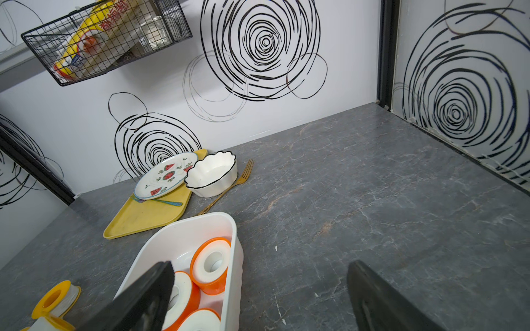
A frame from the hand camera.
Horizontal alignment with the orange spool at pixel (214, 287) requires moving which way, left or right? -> Left.
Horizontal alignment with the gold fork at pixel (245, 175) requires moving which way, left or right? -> Left.
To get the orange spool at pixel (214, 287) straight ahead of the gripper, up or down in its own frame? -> Down.
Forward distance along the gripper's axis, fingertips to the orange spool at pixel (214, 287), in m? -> Around 0.096 m.
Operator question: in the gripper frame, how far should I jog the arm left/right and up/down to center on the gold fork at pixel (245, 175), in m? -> 0.039 m left and 0.143 m down.
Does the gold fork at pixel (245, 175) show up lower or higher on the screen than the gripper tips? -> Higher.
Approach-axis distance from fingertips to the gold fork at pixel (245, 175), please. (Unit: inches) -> Around 13.6 in.
